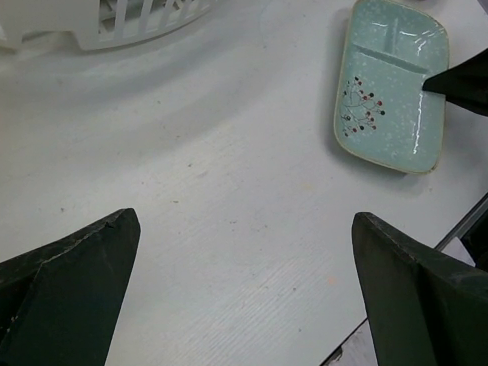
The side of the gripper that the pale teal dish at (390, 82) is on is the right.
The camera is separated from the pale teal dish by 477 mm.
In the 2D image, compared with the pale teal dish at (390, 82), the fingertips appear lower.
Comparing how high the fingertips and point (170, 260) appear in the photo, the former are higher.
